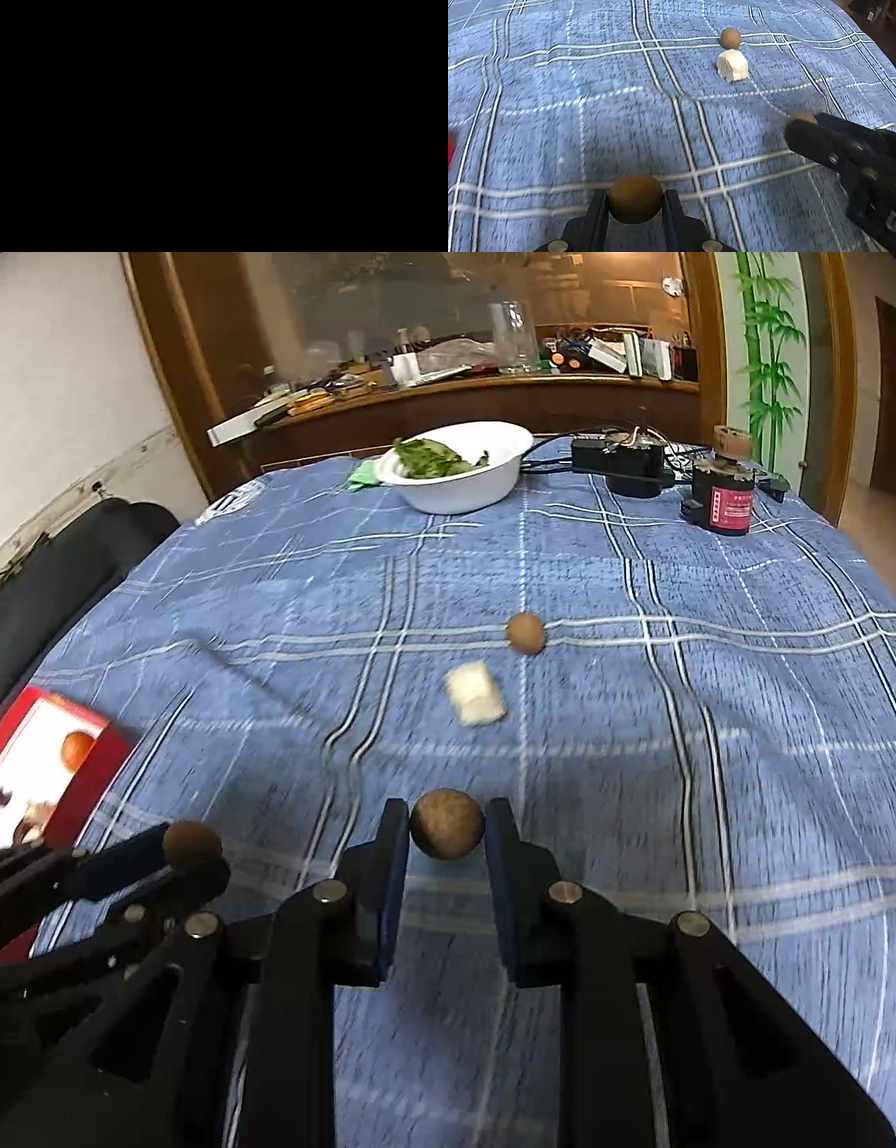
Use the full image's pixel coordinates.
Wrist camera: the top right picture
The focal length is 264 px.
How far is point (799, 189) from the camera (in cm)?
14.9
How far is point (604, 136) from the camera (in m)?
0.174
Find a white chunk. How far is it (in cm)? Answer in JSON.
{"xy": [733, 66], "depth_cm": 19.5}
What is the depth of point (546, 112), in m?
0.185
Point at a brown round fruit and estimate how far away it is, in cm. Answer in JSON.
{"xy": [636, 198], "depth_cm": 11.2}
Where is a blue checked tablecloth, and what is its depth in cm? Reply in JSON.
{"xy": [561, 79], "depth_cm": 19.3}
